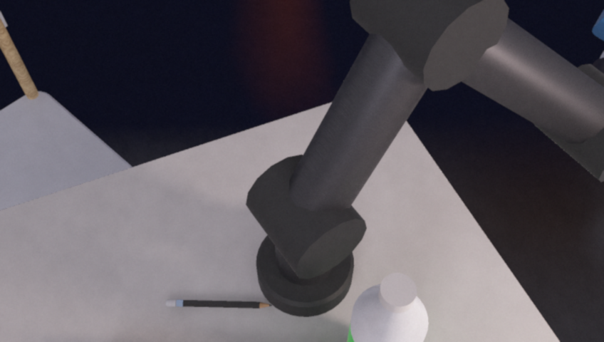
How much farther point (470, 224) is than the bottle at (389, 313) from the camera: 25.8 cm.
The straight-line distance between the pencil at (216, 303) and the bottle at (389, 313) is 25.6 cm.
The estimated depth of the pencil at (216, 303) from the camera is 70.1 cm.
